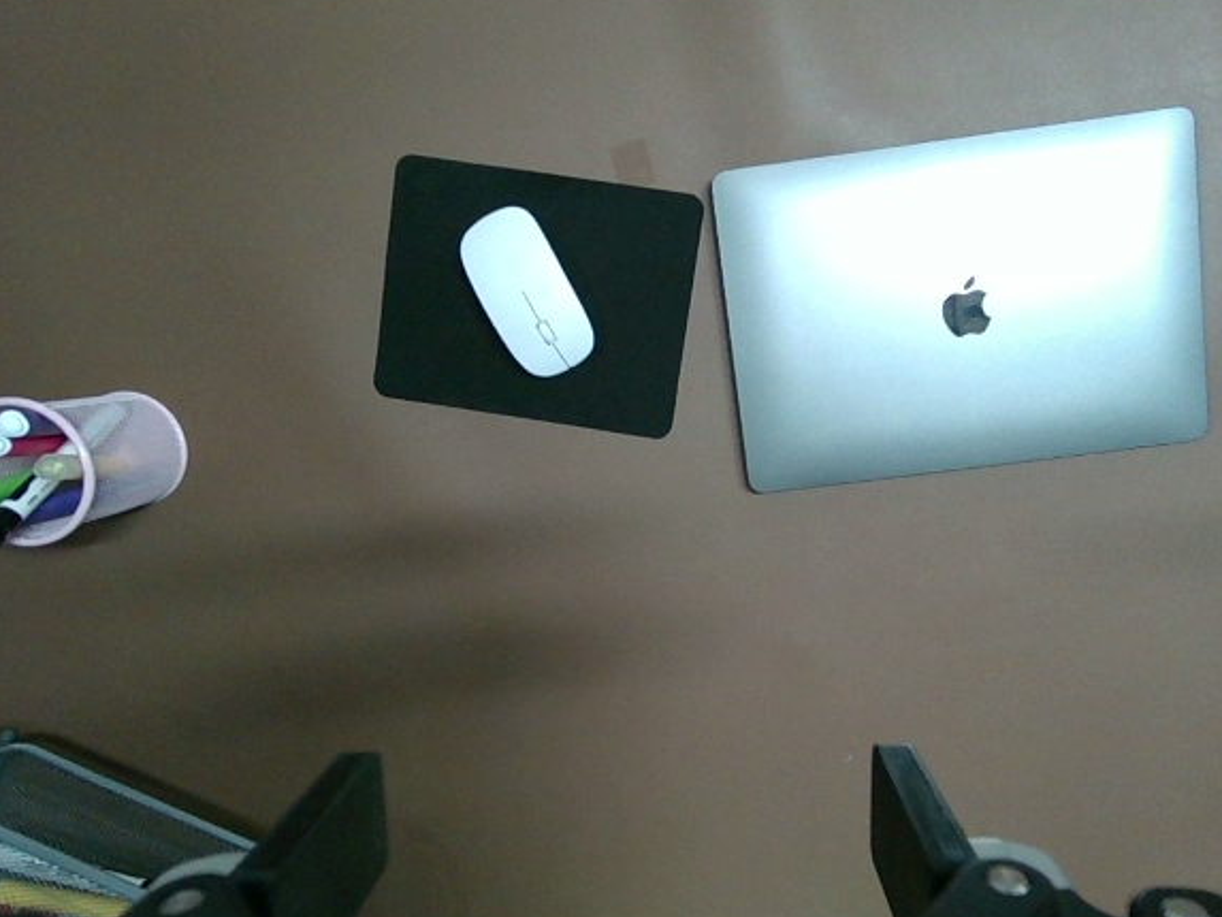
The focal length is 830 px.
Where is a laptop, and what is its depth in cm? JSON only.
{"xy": [979, 301], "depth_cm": 53.1}
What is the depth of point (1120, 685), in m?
0.569
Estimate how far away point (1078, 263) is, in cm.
52.5
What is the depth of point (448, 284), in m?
0.553
